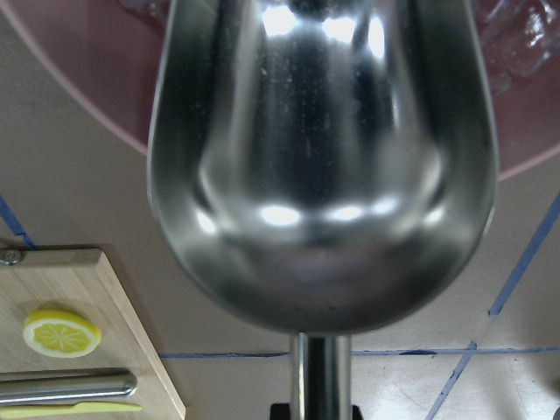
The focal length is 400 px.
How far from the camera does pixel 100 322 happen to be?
36.2 centimetres

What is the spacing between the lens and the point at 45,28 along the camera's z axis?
0.114 metres

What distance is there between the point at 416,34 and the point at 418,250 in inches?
2.36

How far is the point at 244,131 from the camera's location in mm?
113

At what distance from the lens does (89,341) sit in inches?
13.92

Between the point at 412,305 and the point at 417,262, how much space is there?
0.013 m

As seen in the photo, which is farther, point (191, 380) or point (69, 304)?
point (191, 380)

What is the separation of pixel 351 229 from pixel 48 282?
297 millimetres

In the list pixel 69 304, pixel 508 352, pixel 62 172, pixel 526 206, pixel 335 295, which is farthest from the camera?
pixel 508 352

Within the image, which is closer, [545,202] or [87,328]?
[545,202]

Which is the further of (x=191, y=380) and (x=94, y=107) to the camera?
(x=191, y=380)

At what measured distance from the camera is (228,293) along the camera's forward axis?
111mm

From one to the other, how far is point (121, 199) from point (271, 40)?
205mm

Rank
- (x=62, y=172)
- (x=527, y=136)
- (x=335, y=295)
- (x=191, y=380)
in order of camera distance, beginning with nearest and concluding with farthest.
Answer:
(x=335, y=295) < (x=527, y=136) < (x=62, y=172) < (x=191, y=380)

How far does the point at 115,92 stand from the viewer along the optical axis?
0.431 feet

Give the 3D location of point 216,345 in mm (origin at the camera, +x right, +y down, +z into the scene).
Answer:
(-68, 144, 425)

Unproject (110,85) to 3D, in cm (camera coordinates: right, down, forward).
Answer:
(-5.5, -4.0, 13.1)

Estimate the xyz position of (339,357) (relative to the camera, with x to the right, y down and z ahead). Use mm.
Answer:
(16, 40, 110)

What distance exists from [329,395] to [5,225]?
29.2 cm

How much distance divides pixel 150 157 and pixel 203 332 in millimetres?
328

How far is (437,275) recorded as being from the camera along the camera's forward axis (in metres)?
0.114

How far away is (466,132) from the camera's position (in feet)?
0.367

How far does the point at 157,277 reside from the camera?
0.344 meters
